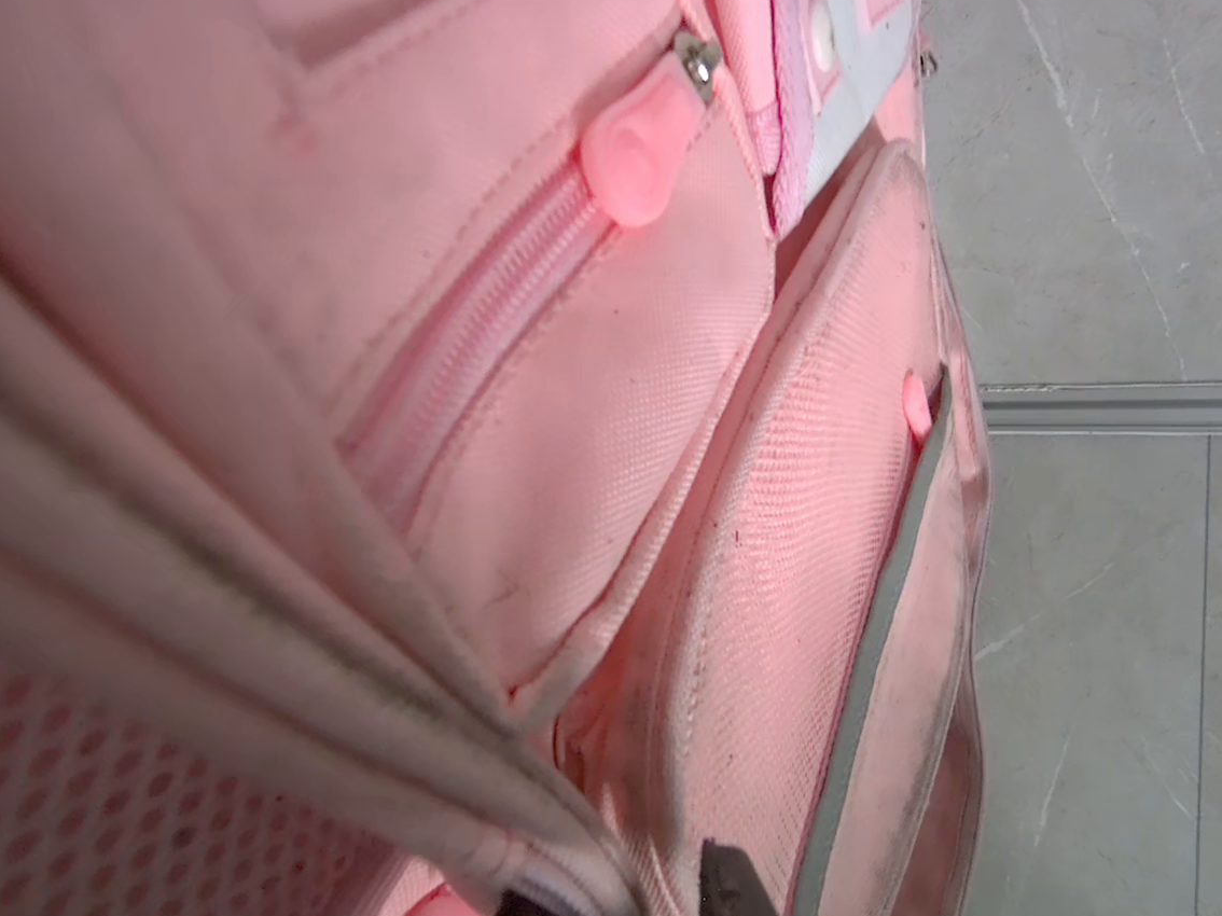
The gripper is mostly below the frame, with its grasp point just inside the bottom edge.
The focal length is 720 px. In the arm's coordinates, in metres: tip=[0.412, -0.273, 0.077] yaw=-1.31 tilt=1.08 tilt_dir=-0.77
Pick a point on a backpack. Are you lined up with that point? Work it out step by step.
Backpack: at (610, 507)
Spot straight below the gripper: (628, 910)
Error right in the picture ≈ 0.006 m, ignoring height (the point only appears left of the landing spot because of the viewpoint)
Error up in the picture ≈ 0.050 m
Picture right, in the arm's axes = (cos(yaw), sin(yaw)) = (cos(-1.31), sin(-1.31)) = (0.258, -0.966)
Picture up, in the arm's axes = (-sin(yaw), cos(yaw)) = (0.966, 0.258)
Move = error right × picture right + error up × picture up = 0.006 × (0.258, -0.966) + 0.050 × (0.966, 0.258) = (0.050, 0.007) m
New position = tip + move = (0.412, -0.273) + (0.050, 0.007) = (0.462, -0.266) m
Length of the move = √(0.050² + 0.007²) = 0.050 m
Lined up (within 0.02 m)? 0.050 ≥ 0.02, so no
